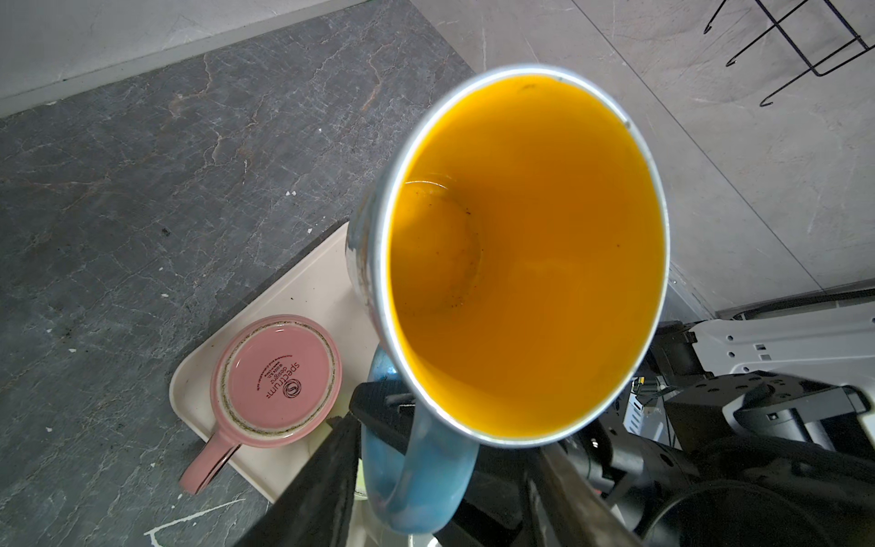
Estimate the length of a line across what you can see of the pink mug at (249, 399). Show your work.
True size: about 6.9 cm
Endpoints: (224, 351), (274, 446)
Size in pixels = sqrt((274 - 224)^2 + (446 - 351)^2) = 107 px
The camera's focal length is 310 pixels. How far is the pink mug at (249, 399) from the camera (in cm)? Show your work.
Distance = focal length * true size / size in pixels = 310 * 6.9 / 107 = 20.0 cm
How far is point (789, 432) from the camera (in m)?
0.15
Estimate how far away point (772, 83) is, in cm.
45.4
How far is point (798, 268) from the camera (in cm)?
57.4
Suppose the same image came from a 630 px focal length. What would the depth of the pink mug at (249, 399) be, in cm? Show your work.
Distance = focal length * true size / size in pixels = 630 * 6.9 / 107 = 40.6 cm
